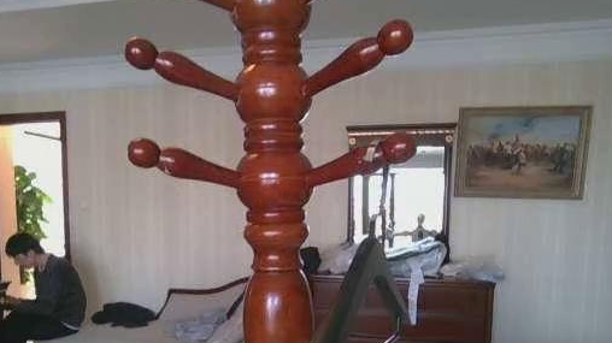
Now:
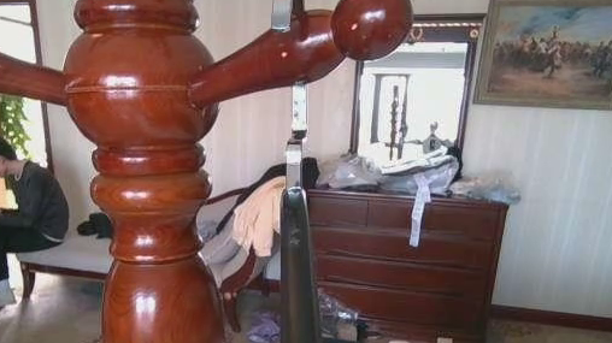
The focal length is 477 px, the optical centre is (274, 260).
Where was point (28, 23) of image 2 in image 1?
[57, 137]
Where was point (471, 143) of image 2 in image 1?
[455, 231]
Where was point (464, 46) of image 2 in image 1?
[441, 149]
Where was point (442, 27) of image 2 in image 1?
[421, 134]
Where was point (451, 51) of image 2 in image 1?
[430, 153]
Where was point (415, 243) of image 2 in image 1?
[413, 322]
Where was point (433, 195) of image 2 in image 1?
[425, 277]
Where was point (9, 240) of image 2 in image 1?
[30, 328]
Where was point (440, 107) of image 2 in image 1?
[424, 202]
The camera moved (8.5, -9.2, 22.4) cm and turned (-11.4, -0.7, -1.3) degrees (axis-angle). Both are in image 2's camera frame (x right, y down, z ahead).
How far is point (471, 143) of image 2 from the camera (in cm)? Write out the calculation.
In image 1: (455, 231)
Lens distortion: small
Corrected for the turn = (455, 231) rotated by (11.4, 0.7, 1.3) degrees = (469, 137)
Disparity in y = 137 - 143 = -6 px, too small to triangulate
Depth by eye ≈ 303.5 cm
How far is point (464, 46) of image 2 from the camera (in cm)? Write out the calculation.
In image 1: (441, 149)
Lens distortion: small
Corrected for the turn = (441, 149) rotated by (11.4, 0.7, 1.3) degrees = (463, 46)
Disparity in x = 463 - 464 = -1 px, too small to triangulate
Depth by eye ≈ 284.5 cm
